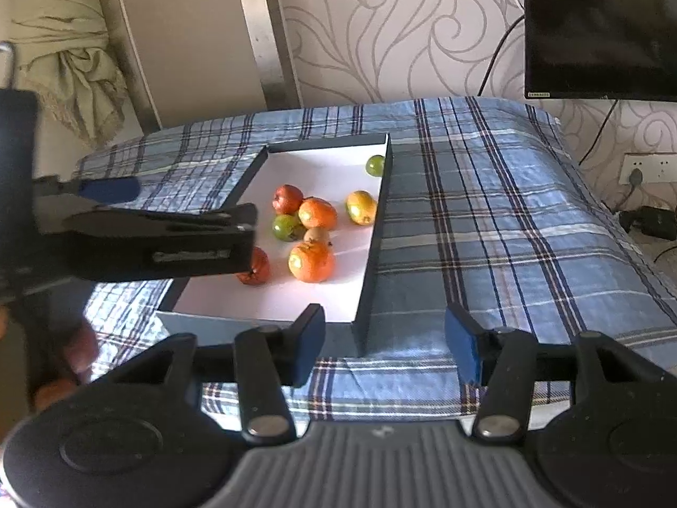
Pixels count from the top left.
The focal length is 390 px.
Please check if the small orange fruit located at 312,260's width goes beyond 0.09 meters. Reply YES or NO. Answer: NO
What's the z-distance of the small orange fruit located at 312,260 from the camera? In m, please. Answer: 0.326
